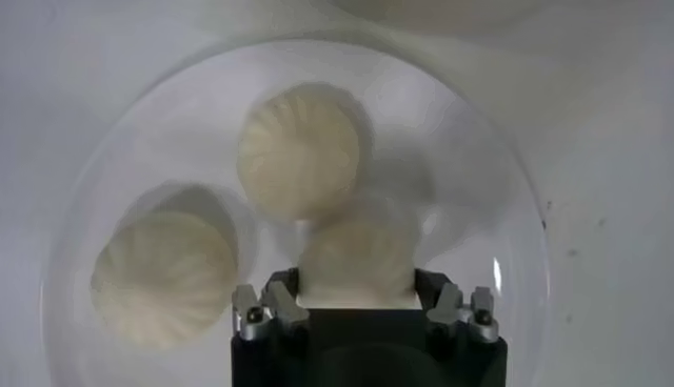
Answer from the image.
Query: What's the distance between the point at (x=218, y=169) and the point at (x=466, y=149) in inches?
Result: 6.7 inches
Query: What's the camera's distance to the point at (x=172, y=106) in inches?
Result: 8.6 inches
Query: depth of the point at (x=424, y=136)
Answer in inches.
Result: 9.4 inches
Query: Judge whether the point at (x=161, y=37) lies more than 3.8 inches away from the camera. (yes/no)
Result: Yes
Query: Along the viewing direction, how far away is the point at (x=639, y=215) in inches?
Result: 10.3 inches
